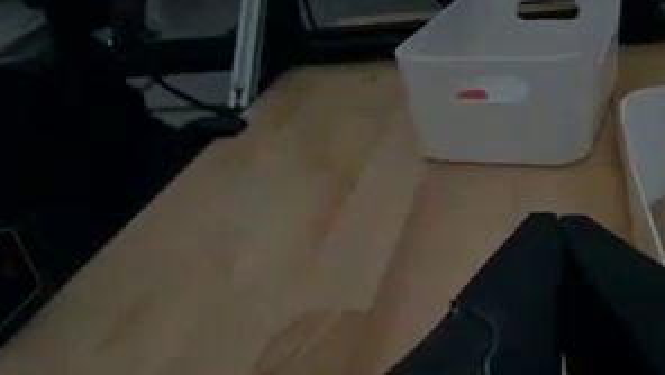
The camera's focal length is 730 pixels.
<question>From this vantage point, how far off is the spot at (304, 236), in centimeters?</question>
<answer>Roughly 47.0 cm.</answer>
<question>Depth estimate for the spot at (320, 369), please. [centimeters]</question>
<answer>Roughly 35.8 cm.</answer>
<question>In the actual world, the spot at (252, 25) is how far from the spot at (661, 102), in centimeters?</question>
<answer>Roughly 46.6 cm.</answer>
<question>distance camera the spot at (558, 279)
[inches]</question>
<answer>Roughly 3.2 in.</answer>
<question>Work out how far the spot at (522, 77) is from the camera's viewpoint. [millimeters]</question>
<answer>Roughly 455 mm.</answer>
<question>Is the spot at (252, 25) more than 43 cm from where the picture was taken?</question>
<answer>Yes.</answer>
